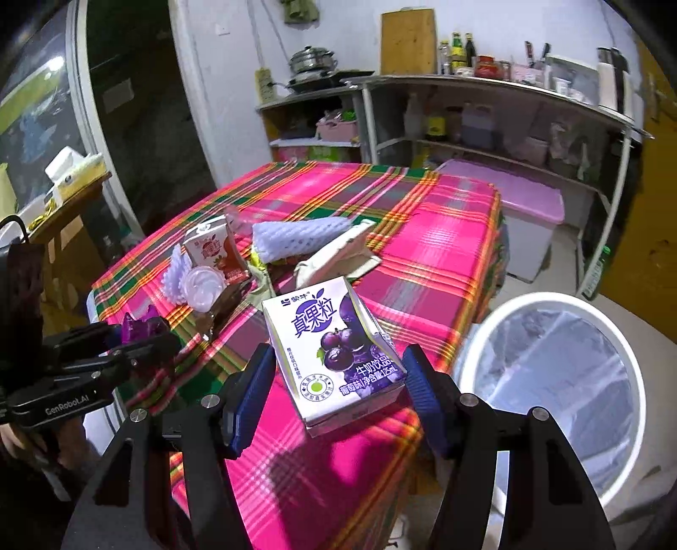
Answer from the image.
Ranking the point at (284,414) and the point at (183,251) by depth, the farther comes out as the point at (183,251).
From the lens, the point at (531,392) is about 10 inches away.
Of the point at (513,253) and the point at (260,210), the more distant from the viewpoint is the point at (513,253).
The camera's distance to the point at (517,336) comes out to 10 inches.
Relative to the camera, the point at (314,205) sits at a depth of 16 inches.
